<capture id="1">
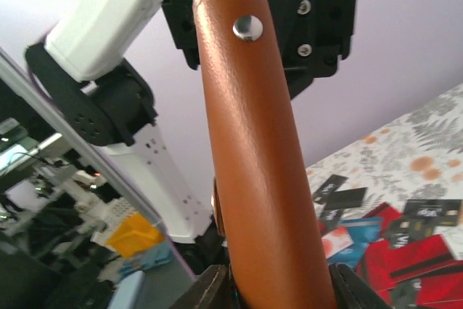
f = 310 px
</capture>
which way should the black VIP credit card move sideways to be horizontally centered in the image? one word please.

left

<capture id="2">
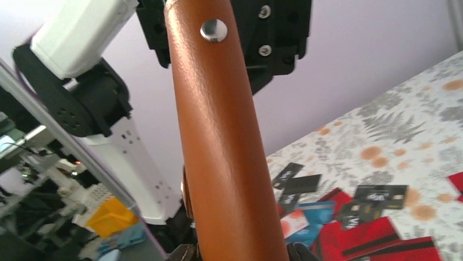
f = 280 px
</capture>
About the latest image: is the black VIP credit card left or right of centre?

right

